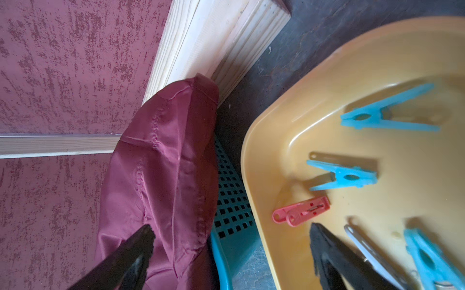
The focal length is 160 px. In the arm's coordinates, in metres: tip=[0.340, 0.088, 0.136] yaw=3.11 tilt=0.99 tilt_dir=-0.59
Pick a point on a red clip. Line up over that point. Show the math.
Red clip: pixel (298, 213)
Where the gripper would land: (311, 199)
Error right in the image ≈ -0.003 m
Error up in the image ≈ -0.007 m
Image right, in the arm's axes = (cos(yaw), sin(yaw)) = (cos(3.11), sin(3.11)) = (-1.000, 0.032)
Image up, in the arm's axes = (-sin(yaw), cos(yaw)) = (-0.032, -1.000)
Move = error right × image right + error up × image up = -0.003 × (-1.000, 0.032) + (-0.007) × (-0.032, -1.000) = (0.003, 0.007) m
Goal = tip + move = (0.340, 0.088) + (0.003, 0.007) = (0.343, 0.095) m
Distance to move = √(0.003² + 0.007²) = 0.008 m
Lined up before moving (within 0.02 m)? 0.008 < 0.02, so yes
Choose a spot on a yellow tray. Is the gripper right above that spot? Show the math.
Yellow tray: pixel (409, 53)
Where the gripper would land: (311, 199)
Error right in the image ≈ 0.063 m
Error up in the image ≈ 0.100 m
Image right, in the arm's axes = (cos(yaw), sin(yaw)) = (cos(3.11), sin(3.11)) = (-1.000, 0.032)
Image up, in the arm's axes = (-sin(yaw), cos(yaw)) = (-0.032, -1.000)
Move = error right × image right + error up × image up = 0.063 × (-1.000, 0.032) + 0.100 × (-0.032, -1.000) = (-0.066, -0.098) m
Goal = tip + move = (0.340, 0.088) + (-0.066, -0.098) = (0.274, -0.010) m
Distance to move = √((-0.066)² + (-0.098)²) = 0.118 m
Lined up (within 0.02 m)? 0.118 ≥ 0.02, so no
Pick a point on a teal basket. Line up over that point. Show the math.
Teal basket: pixel (235, 239)
Where the gripper would land: (311, 199)
Error right in the image ≈ -0.062 m
Error up in the image ≈ -0.048 m
Image right, in the arm's axes = (cos(yaw), sin(yaw)) = (cos(3.11), sin(3.11)) = (-1.000, 0.032)
Image up, in the arm's axes = (-sin(yaw), cos(yaw)) = (-0.032, -1.000)
Move = error right × image right + error up × image up = -0.062 × (-1.000, 0.032) + (-0.048) × (-0.032, -1.000) = (0.064, 0.046) m
Goal = tip + move = (0.340, 0.088) + (0.064, 0.046) = (0.404, 0.134) m
Distance to move = √(0.064² + 0.046²) = 0.079 m
Lined up before moving (within 0.02 m)? 0.079 ≥ 0.02, so no
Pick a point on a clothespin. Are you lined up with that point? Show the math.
Clothespin: pixel (365, 117)
Where the gripper would land: (311, 199)
Error right in the image ≈ 0.035 m
Error up in the image ≈ 0.071 m
Image right, in the arm's axes = (cos(yaw), sin(yaw)) = (cos(3.11), sin(3.11)) = (-1.000, 0.032)
Image up, in the arm's axes = (-sin(yaw), cos(yaw)) = (-0.032, -1.000)
Move = error right × image right + error up × image up = 0.035 × (-1.000, 0.032) + 0.071 × (-0.032, -1.000) = (-0.037, -0.070) m
Goal = tip + move = (0.340, 0.088) + (-0.037, -0.070) = (0.303, 0.018) m
Distance to move = √((-0.037)² + (-0.070)²) = 0.079 m
Lined up (within 0.02 m)? 0.079 ≥ 0.02, so no
